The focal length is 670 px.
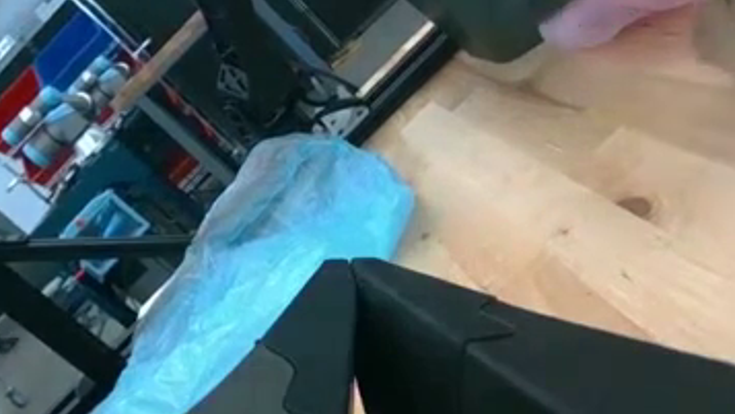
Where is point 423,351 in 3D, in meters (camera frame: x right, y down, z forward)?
(0.006, 0.016, 0.075)

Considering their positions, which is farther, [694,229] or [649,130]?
[649,130]

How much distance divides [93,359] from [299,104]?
0.40 m

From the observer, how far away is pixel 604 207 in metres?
0.39

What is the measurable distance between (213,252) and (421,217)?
0.26 metres

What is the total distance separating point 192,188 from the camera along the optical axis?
9.897 ft

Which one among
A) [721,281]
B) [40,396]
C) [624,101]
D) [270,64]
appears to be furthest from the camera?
[40,396]

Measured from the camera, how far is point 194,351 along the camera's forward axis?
588 millimetres

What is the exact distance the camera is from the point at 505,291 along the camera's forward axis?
0.40 metres

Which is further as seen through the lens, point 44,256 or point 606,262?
point 44,256

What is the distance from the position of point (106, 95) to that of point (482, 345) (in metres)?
3.16

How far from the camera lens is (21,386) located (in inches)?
173.75

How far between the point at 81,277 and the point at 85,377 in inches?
80.04

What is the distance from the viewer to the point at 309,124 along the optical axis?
76.7cm

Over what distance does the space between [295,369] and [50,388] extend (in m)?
4.63

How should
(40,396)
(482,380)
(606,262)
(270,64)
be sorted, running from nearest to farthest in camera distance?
(482,380) < (606,262) < (270,64) < (40,396)

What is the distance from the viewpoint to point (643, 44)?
0.48 m

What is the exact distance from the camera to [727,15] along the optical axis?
370 mm

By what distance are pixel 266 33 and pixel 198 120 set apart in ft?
7.49

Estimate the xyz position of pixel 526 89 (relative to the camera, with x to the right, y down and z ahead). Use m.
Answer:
(0.128, -0.098, 0.569)

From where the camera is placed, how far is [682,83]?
421mm

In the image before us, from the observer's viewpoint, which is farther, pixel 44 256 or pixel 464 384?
pixel 44 256

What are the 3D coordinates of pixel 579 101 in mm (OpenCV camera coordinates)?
(148, -75, 491)
